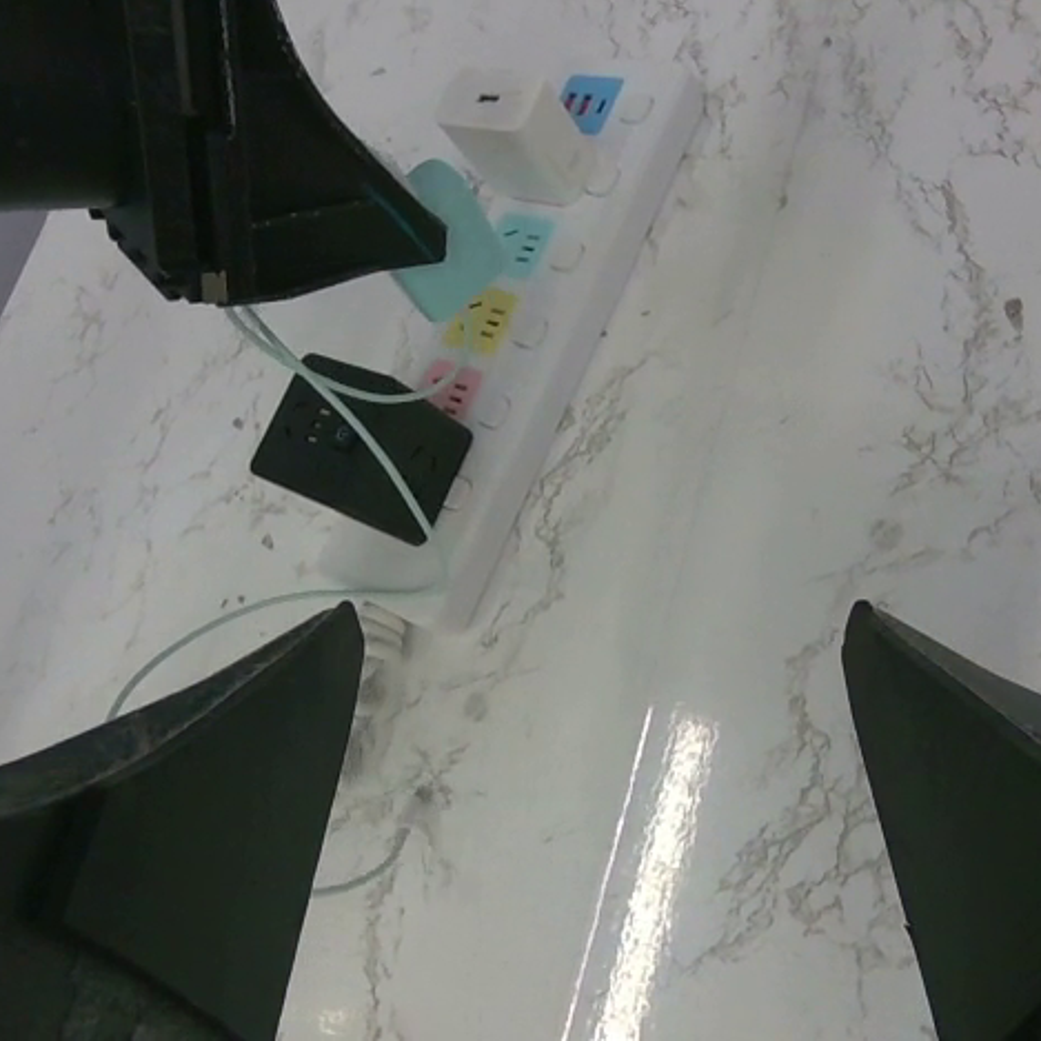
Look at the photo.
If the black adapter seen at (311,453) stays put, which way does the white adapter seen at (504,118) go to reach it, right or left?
Left
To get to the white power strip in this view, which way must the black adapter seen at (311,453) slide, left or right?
Right
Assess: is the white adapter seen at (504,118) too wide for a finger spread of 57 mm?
Yes
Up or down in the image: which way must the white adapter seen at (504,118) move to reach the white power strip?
Down
